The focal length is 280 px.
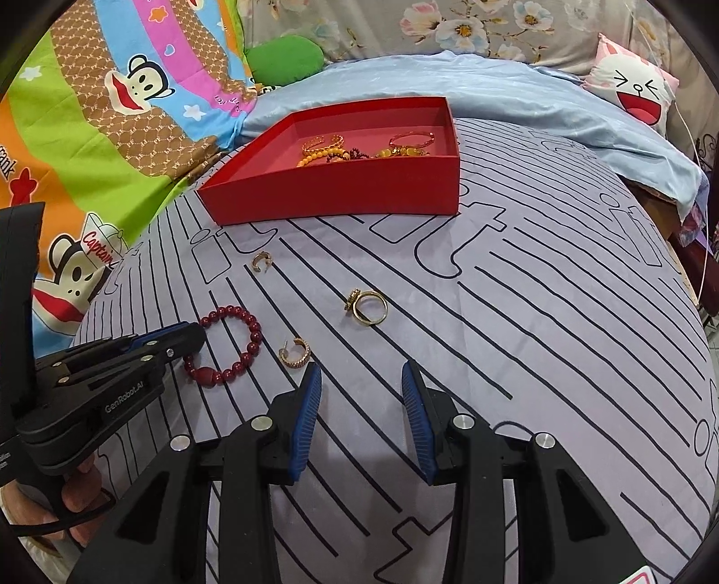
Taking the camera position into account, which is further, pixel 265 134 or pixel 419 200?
pixel 265 134

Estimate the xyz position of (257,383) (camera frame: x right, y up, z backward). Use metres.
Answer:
(-0.060, -0.047, -0.148)

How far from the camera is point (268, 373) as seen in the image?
0.15m

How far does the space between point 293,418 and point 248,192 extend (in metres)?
0.20

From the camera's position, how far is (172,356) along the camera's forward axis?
0.449 feet

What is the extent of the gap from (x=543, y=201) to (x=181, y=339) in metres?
0.30

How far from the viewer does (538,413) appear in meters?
0.11

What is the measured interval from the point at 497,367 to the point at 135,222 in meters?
0.54

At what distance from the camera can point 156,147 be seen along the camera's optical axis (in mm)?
389

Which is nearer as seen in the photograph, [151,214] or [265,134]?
[265,134]

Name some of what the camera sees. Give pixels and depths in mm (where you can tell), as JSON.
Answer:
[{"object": "light blue sheet", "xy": [494, 95], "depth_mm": 368}, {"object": "gold ring", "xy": [367, 306]}, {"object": "lilac striped cloth", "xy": [539, 315], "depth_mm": 138}, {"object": "gold hoop earring", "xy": [295, 353]}, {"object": "white face cushion", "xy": [638, 90]}]

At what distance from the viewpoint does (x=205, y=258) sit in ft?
0.76

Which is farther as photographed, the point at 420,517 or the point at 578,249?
the point at 578,249

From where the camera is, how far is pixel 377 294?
169 millimetres

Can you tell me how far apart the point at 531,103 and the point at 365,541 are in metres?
0.62

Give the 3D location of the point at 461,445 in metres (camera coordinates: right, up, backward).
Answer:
(0.029, -0.042, -0.070)

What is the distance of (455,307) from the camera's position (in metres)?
0.15

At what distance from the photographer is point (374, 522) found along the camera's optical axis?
0.09m
